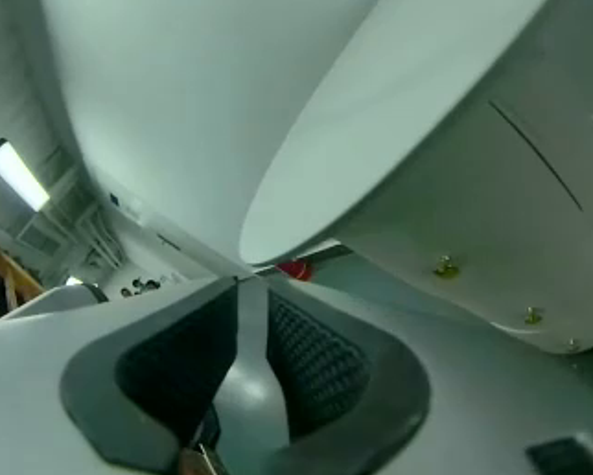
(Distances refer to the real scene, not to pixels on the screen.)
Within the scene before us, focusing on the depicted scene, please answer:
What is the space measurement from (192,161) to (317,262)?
105.2 centimetres

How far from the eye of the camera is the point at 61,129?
78.93 inches

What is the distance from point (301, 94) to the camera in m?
0.817

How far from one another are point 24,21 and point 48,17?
15.69 inches

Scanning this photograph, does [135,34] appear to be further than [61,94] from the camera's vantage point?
No

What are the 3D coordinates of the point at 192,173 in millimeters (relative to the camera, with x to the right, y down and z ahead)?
(-647, -373, 1621)

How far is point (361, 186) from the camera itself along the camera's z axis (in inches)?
6.05

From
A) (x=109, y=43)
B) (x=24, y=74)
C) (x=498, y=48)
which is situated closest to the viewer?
(x=498, y=48)

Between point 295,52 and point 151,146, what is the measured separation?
1243 mm

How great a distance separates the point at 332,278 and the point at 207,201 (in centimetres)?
97.2

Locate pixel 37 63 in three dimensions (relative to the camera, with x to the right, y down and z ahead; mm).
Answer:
(-1870, -1109, 1213)

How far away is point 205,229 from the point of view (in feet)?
7.899

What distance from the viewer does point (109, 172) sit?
2.286 metres

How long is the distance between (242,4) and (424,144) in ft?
2.567

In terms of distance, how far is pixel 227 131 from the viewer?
1126mm

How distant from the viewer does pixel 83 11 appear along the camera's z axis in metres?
0.736

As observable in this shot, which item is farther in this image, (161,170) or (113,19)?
(161,170)

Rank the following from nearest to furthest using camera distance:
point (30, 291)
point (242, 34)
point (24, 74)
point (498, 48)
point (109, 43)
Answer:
point (498, 48) → point (242, 34) → point (109, 43) → point (24, 74) → point (30, 291)

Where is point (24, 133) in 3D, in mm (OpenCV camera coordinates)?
(-2491, -765, 1729)

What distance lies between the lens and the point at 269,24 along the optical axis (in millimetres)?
625

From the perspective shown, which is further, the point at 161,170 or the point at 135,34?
the point at 161,170

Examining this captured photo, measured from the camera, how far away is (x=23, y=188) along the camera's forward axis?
174.7cm

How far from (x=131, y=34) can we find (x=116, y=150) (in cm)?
125.8
